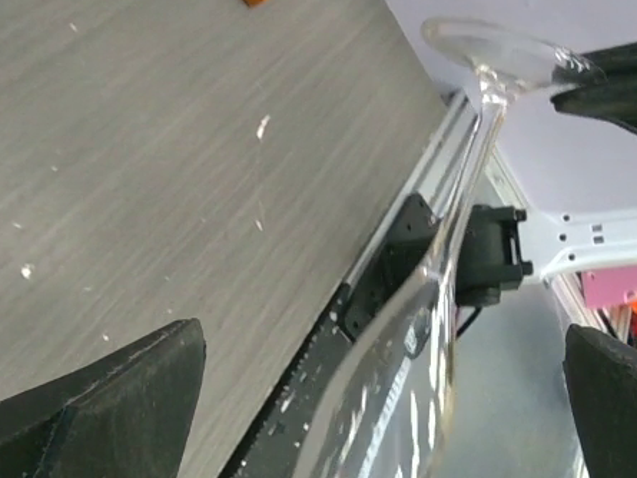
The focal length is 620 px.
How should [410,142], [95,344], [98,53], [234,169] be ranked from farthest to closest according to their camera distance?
[410,142] → [234,169] → [98,53] → [95,344]

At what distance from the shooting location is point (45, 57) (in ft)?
1.40

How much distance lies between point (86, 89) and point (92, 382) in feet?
1.25

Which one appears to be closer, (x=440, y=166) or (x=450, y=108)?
(x=440, y=166)

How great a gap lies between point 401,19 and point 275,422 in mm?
500

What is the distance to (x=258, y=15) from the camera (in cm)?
57.2

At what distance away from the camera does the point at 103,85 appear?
452mm

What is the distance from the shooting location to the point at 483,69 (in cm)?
21.2

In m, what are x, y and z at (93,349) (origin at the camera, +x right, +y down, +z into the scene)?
(-0.141, 0.071, 0.409)

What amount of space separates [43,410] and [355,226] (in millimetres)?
525

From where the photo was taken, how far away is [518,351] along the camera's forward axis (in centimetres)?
78.2

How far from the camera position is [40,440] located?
0.08 m

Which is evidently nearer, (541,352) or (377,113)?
(377,113)

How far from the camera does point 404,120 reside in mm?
705

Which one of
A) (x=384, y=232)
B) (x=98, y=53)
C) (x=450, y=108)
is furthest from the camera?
(x=450, y=108)

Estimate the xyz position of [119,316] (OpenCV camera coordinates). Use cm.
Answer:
(-13.0, 5.2, 42.5)

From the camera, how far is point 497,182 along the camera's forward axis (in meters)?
0.83

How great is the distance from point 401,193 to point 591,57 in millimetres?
477

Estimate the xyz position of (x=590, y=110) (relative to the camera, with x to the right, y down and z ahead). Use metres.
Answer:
(0.095, -0.045, 0.206)

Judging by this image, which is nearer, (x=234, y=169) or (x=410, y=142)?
(x=234, y=169)

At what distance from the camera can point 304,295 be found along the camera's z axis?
54.4cm

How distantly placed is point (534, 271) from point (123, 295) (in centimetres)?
32.5

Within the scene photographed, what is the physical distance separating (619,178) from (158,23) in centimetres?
60.2
